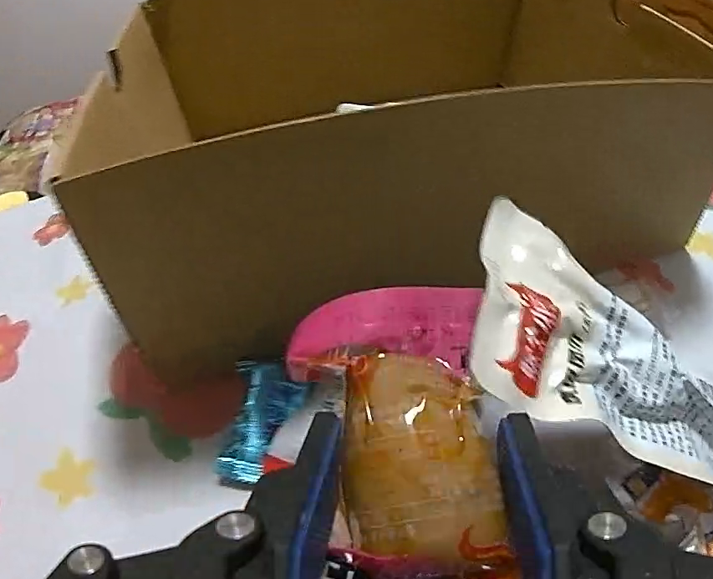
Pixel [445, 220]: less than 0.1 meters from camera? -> no
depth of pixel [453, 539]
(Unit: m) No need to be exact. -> ~0.09 meters
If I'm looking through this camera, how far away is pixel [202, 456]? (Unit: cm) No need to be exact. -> ~21 centimeters
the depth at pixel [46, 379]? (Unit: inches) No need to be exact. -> ~10 inches
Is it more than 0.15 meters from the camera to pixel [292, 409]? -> yes
